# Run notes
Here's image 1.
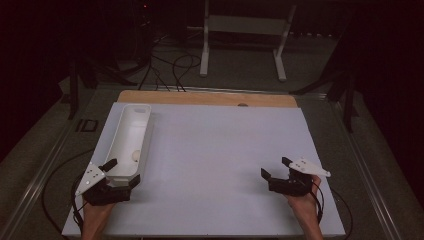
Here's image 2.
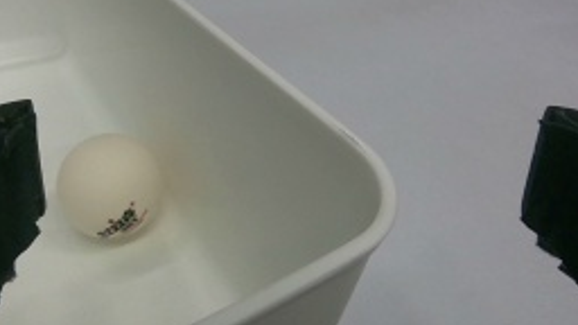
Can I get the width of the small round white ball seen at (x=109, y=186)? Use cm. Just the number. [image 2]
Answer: 3.9
